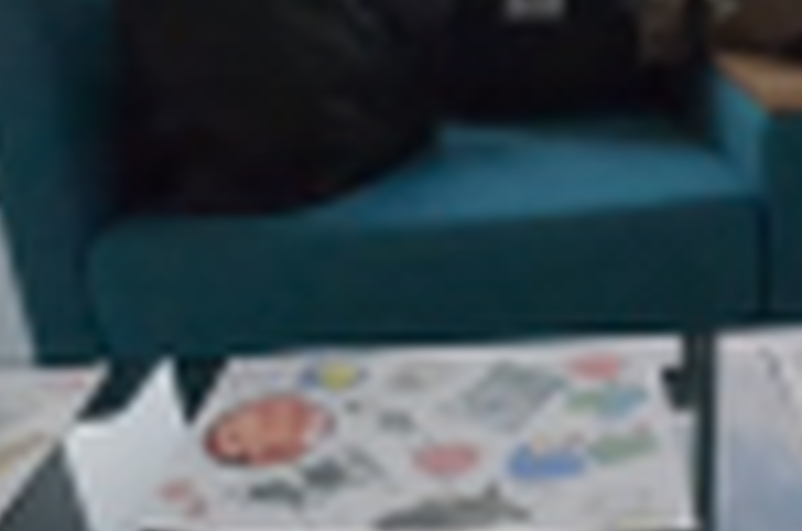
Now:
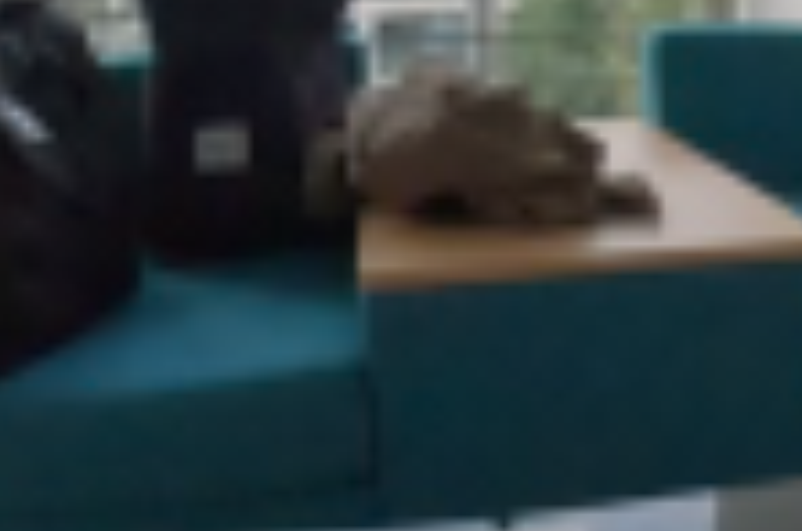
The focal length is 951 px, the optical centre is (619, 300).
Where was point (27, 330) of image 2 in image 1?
[337, 158]
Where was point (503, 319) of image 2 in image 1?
out of view
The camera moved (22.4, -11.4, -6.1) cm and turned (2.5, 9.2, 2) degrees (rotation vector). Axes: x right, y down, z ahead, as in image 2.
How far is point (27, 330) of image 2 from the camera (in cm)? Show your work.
Match in image 1: (337, 158)
Lens distortion: too large to triangulate
Depth by eye ~ 84.6 cm
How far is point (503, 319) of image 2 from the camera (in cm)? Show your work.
Match in image 1: out of view, so can't triangulate
Depth by eye ~ 86.6 cm
